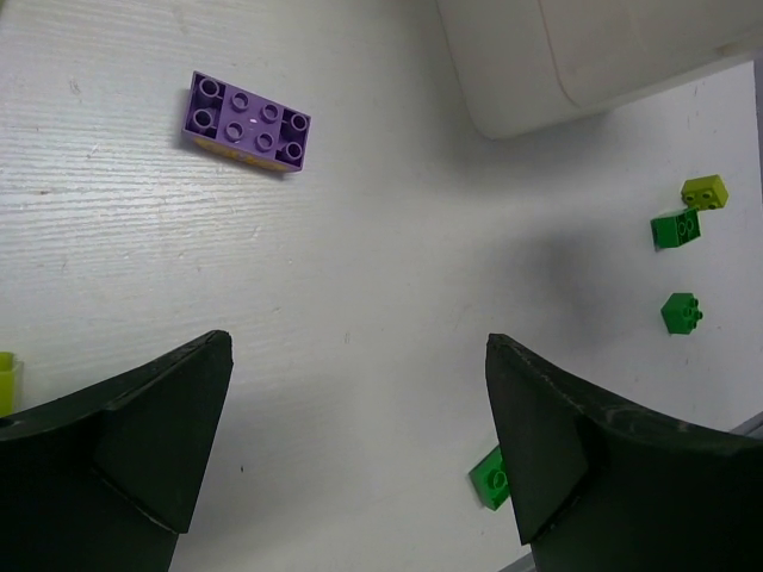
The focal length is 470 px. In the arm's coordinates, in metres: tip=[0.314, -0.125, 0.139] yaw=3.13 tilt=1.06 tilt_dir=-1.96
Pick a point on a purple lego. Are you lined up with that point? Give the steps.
Purple lego: at (236, 124)
Where the gripper would land if lowered vertically: (237, 333)
Error right in the image ≈ -0.011 m
Error up in the image ≈ 0.106 m
Image right, in the arm's axes = (cos(yaw), sin(yaw)) = (cos(3.13), sin(3.13)) = (-1.000, 0.012)
Image up, in the arm's axes = (-sin(yaw), cos(yaw)) = (-0.012, -1.000)
Move = error right × image right + error up × image up = -0.011 × (-1.000, 0.012) + 0.106 × (-0.012, -1.000) = (0.010, -0.106) m
New position = tip + move = (0.314, -0.125) + (0.010, -0.106) = (0.324, -0.231) m
Length of the move = √(0.010² + (-0.106)²) = 0.106 m
Lined up (within 0.02 m)? 0.106 ≥ 0.02, so no
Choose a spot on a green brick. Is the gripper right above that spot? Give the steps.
Green brick: at (674, 229)
Where the gripper would land if lowered vertically: (237, 333)
Error right in the image ≈ 0.420 m
Error up in the image ≈ 0.098 m
Image right, in the arm's axes = (cos(yaw), sin(yaw)) = (cos(3.13), sin(3.13)) = (-1.000, 0.012)
Image up, in the arm's axes = (-sin(yaw), cos(yaw)) = (-0.012, -1.000)
Move = error right × image right + error up × image up = 0.420 × (-1.000, 0.012) + 0.098 × (-0.012, -1.000) = (-0.421, -0.093) m
New position = tip + move = (0.314, -0.125) + (-0.421, -0.093) = (-0.107, -0.218) m
Length of the move = √((-0.421)² + (-0.093)²) = 0.431 m
Lined up (within 0.02 m)? 0.431 ≥ 0.02, so no
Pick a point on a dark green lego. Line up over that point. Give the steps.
Dark green lego: at (489, 476)
Where the gripper would land if lowered vertically: (237, 333)
Error right in the image ≈ 0.183 m
Error up in the image ≈ -0.106 m
Image right, in the arm's axes = (cos(yaw), sin(yaw)) = (cos(3.13), sin(3.13)) = (-1.000, 0.012)
Image up, in the arm's axes = (-sin(yaw), cos(yaw)) = (-0.012, -1.000)
Move = error right × image right + error up × image up = 0.183 × (-1.000, 0.012) + (-0.106) × (-0.012, -1.000) = (-0.182, 0.108) m
New position = tip + move = (0.314, -0.125) + (-0.182, 0.108) = (0.132, -0.017) m
Length of the move = √((-0.182)² + 0.108²) = 0.212 m
Lined up before moving (within 0.02 m)? 0.212 ≥ 0.02, so no
